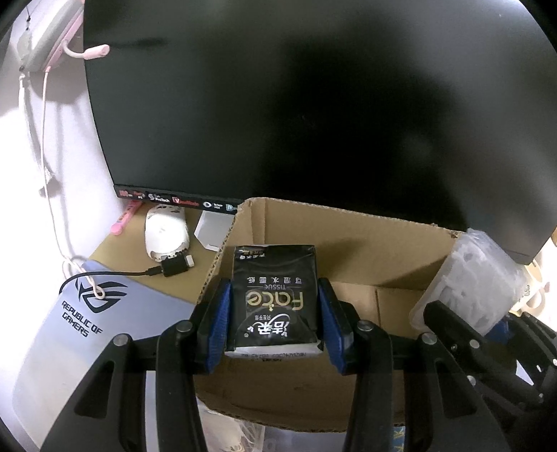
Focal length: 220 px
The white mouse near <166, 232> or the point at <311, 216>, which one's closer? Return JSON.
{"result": "point at <311, 216>"}

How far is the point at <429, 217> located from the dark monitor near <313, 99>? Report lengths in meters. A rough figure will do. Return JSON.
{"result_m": 0.14}

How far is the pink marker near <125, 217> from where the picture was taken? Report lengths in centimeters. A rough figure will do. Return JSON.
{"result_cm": 31}

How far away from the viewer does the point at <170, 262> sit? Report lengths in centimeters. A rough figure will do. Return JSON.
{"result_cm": 25}

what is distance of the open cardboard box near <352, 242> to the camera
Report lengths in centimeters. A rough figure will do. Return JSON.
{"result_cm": 19}

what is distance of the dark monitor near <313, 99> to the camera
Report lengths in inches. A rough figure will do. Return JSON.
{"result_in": 5}

